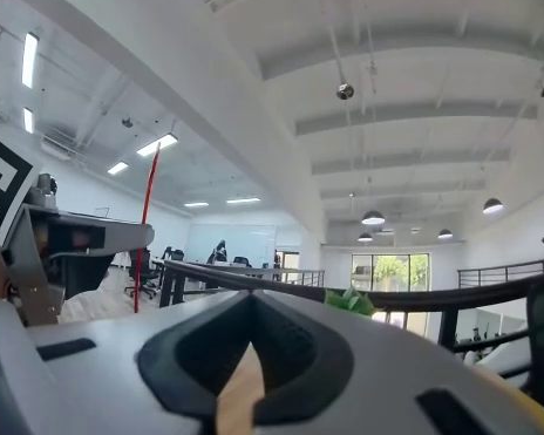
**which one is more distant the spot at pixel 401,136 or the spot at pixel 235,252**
the spot at pixel 235,252

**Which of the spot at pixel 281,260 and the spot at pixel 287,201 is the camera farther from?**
the spot at pixel 281,260

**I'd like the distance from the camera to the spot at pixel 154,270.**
approx. 3.29m

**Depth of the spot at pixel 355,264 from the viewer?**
approx. 5.16m

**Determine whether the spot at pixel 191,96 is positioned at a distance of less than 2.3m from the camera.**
yes

